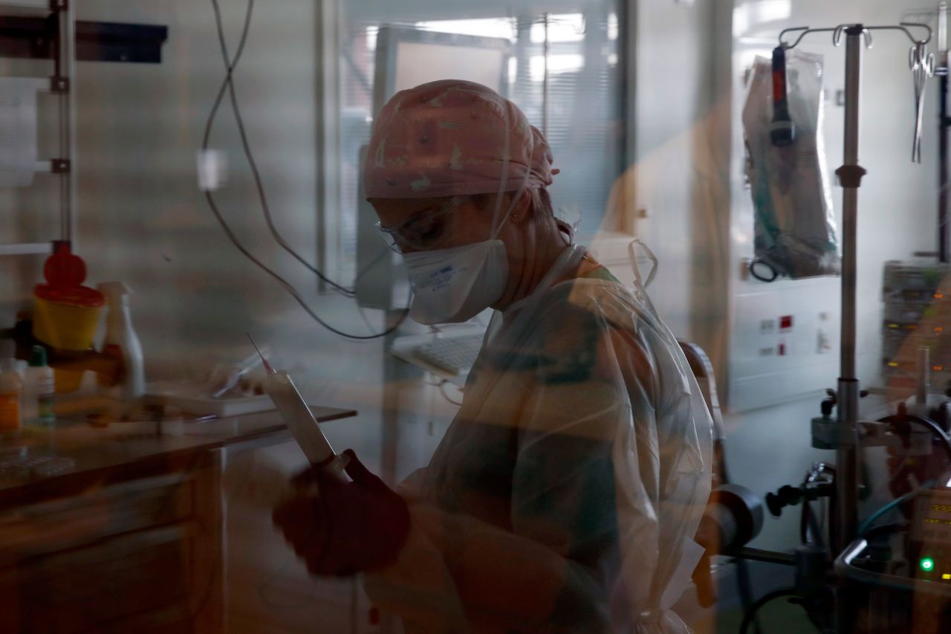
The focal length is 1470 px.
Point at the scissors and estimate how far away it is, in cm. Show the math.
Pixel: (920, 85)
Endpoints: (917, 162), (921, 40)
Apparent size = √((921 − 917)² + (162 − 40)²) = 122 px
Actual size ≈ 22.1 cm
Depth = focal length × actual size / apparent size = 1470 × 22.1 / 122 = 266.3 cm
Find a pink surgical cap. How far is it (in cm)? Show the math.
Pixel: (455, 145)
Endpoints: (371, 145), (547, 145)
Apparent size = 547 − 371 = 176 px
Actual size ≈ 20.7 cm
Depth = focal length × actual size / apparent size = 1470 × 20.7 / 176 = 172.9 cm
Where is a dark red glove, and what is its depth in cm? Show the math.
Pixel: (345, 521)
Endpoints: (274, 513), (409, 528)
Apparent size = √((409 − 274)² + (528 − 513)²) = 136 px
Actual size ≈ 15.2 cm
Depth = focal length × actual size / apparent size = 1470 × 15.2 / 136 = 164.3 cm
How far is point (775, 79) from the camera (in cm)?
260.5
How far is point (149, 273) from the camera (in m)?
2.535
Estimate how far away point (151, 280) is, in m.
2.538
